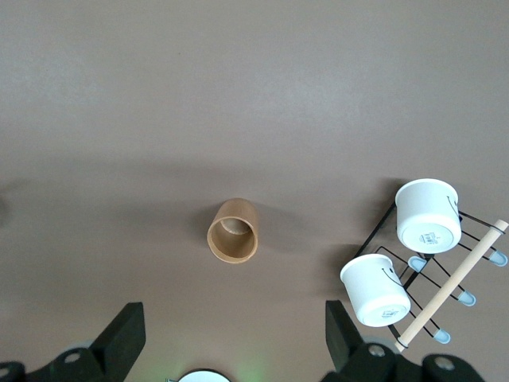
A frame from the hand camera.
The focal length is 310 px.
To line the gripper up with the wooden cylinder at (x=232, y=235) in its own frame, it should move 3.0 cm left and 7.0 cm down.
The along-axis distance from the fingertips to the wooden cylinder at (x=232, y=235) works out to 41.7 cm.
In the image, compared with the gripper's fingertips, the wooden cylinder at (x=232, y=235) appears higher.
